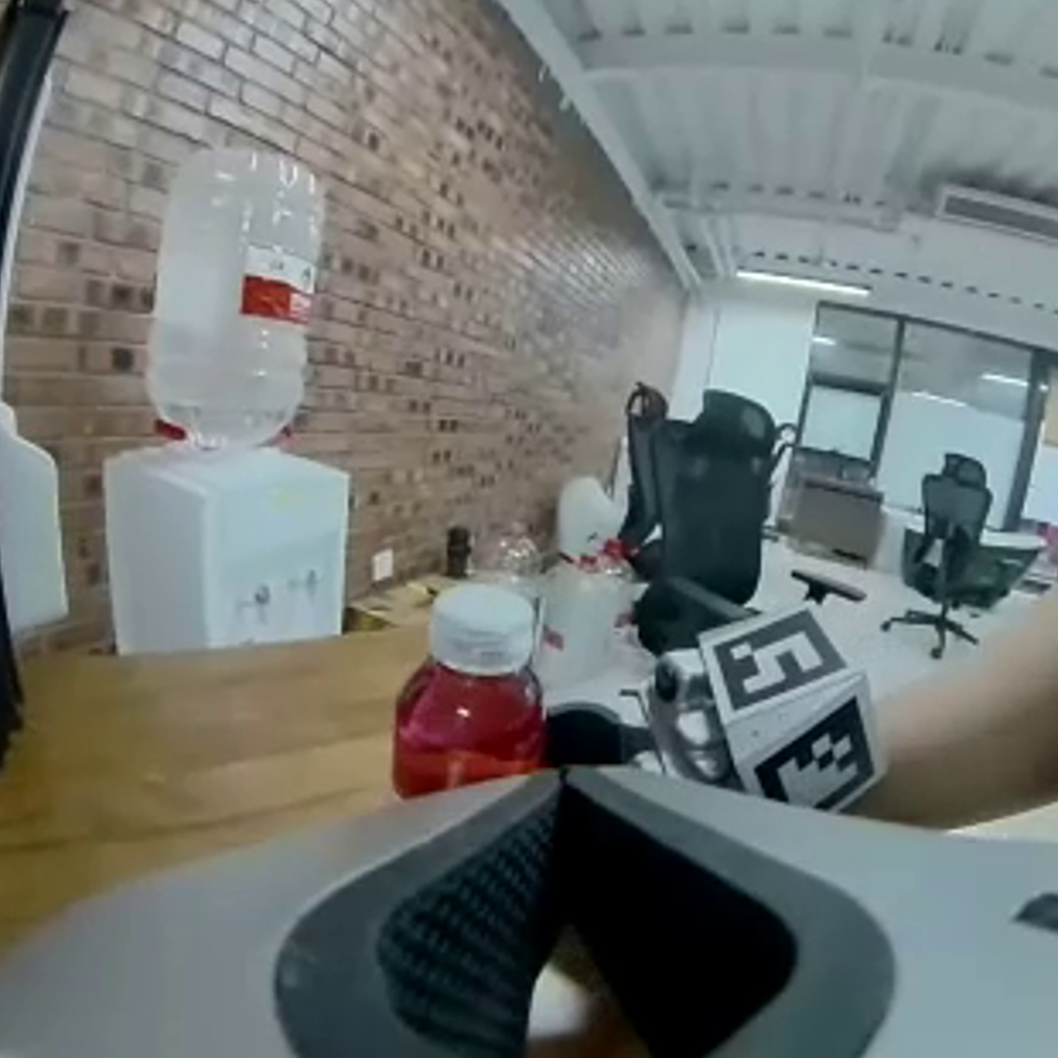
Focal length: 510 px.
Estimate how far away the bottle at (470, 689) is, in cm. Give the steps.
Physical span ≈ 5.8 cm
Edge pixels: (404, 689), (540, 689)
Span in the image = 540 - 404 = 136 px
Distance = focal length · physical span / span in the image = 510 · 5.8 / 136 = 21.8 cm
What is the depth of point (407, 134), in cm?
131.3
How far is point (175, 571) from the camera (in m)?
0.636
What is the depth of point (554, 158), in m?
2.092
